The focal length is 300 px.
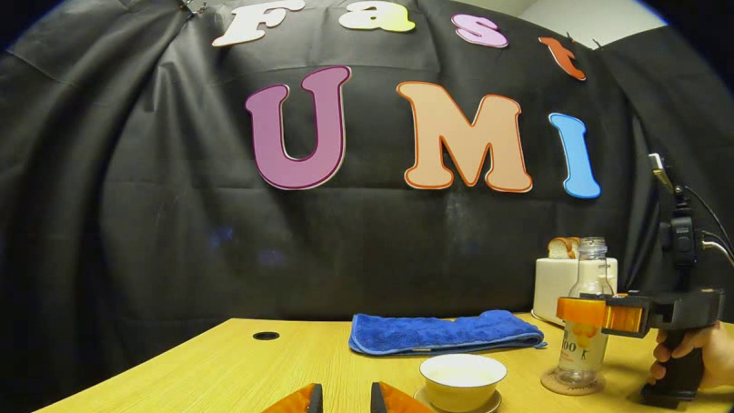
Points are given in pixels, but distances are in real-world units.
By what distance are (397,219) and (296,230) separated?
0.230 meters

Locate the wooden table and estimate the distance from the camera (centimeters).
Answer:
(203, 400), 20.3 centimeters

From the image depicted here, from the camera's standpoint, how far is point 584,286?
262mm

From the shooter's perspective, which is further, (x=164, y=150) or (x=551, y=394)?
(x=164, y=150)

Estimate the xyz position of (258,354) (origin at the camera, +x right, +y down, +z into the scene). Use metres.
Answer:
(-0.171, 0.258, 0.377)

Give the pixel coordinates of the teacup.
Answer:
(464,380)

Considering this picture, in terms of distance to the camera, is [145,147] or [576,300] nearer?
[576,300]

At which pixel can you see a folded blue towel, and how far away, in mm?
[443,331], 409 mm

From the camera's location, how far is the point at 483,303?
621 mm

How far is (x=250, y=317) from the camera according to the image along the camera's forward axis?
23.80 inches

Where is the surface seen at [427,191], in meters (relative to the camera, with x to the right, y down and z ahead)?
(0.138, -0.042, 0.652)

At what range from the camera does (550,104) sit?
71.4cm

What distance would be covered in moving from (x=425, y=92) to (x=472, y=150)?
0.202m

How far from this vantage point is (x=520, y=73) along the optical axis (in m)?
0.731

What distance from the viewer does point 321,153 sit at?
0.596 metres

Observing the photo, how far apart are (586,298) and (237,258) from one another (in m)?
0.675

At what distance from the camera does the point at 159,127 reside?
0.584 m

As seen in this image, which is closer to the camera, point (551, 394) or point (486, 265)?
point (551, 394)

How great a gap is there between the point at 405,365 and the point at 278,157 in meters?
0.547

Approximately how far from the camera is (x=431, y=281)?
627 millimetres
